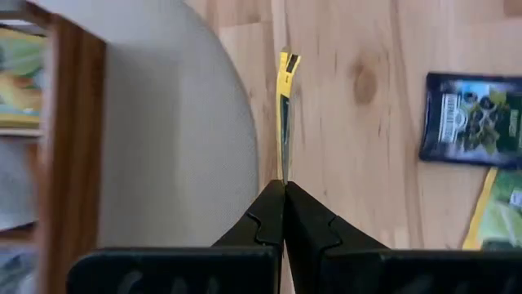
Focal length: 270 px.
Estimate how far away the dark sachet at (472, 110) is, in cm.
19.0
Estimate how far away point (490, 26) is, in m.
0.185
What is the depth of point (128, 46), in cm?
22.2
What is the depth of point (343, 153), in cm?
19.7
